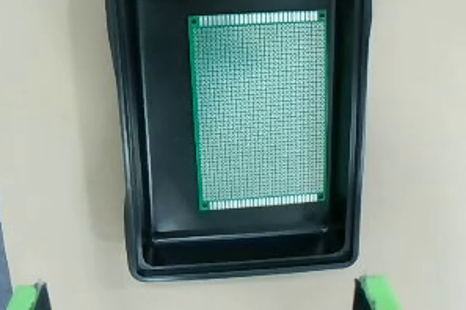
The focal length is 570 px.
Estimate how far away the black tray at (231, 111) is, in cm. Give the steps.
Real span ≈ 13.1 cm
Edges: (120, 116), (363, 106)
Span in the image = √((363 − 120)² + (116 − 106)²) = 243 px
Depth = focal length × real span / span in the image = 570 × 13.1 / 243 = 30.7 cm
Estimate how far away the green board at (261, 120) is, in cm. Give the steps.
Real span ≈ 11.9 cm
Edges: (257, 12), (265, 206)
Span in the image = √((265 − 257)² + (206 − 12)²) = 194 px
Depth = focal length × real span / span in the image = 570 × 11.9 / 194 = 35.0 cm
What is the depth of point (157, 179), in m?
0.337
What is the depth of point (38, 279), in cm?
35.5
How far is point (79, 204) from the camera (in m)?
0.341
